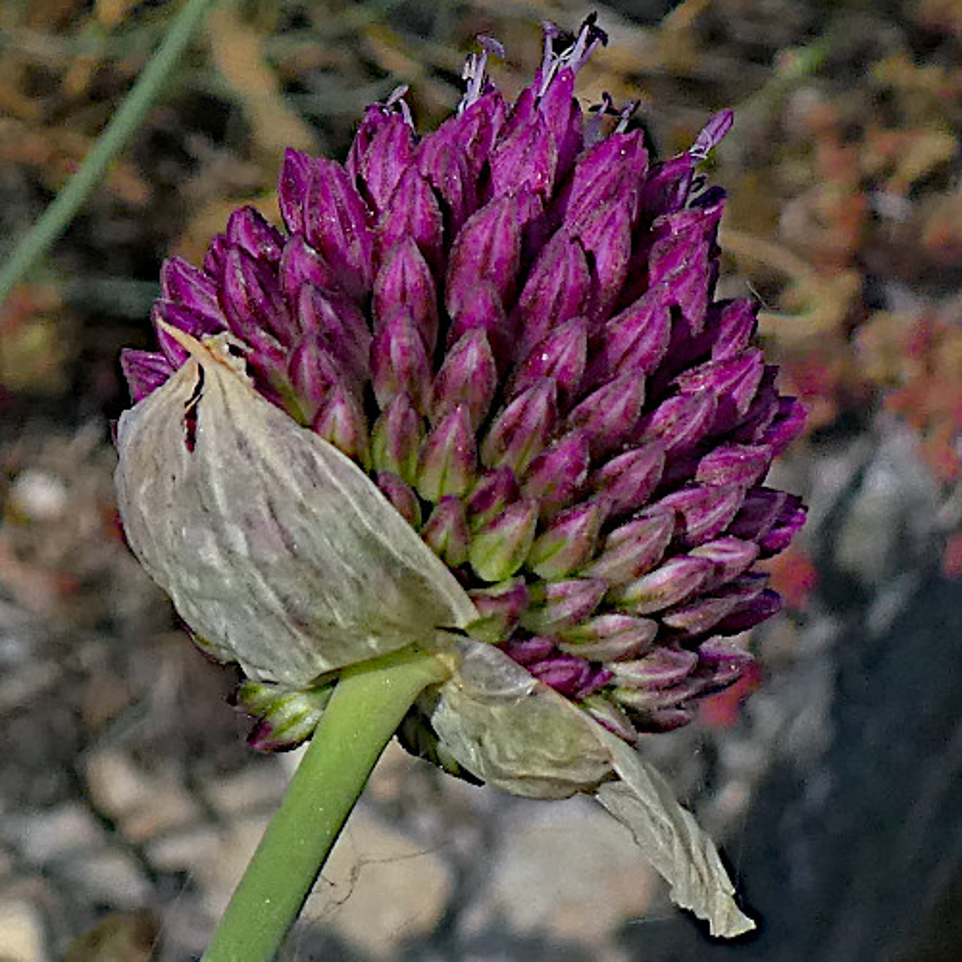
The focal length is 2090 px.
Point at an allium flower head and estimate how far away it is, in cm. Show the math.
Position in the image: (522, 383)
Edges: (354, 141), (730, 683)
Size in the image = sqrt((730 - 354)^2 + (683 - 141)^2) = 660 px
Physical size: about 3.1 cm
Depth = focal length * physical size / size in the image = 2090 * 3.1 / 660 = 9.8 cm
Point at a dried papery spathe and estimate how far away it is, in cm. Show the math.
Position in the image: (272, 531)
Edges: (137, 405), (403, 647)
Size in the image = sqrt((403 - 137)^2 + (647 - 405)^2) = 360 px
Physical size: about 1.6 cm
Depth = focal length * physical size / size in the image = 2090 * 1.6 / 360 = 9.3 cm
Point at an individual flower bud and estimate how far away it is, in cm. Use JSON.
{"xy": [608, 637], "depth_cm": 9.7}
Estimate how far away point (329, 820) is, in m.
0.089
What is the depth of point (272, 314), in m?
0.097
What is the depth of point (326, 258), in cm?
10.0
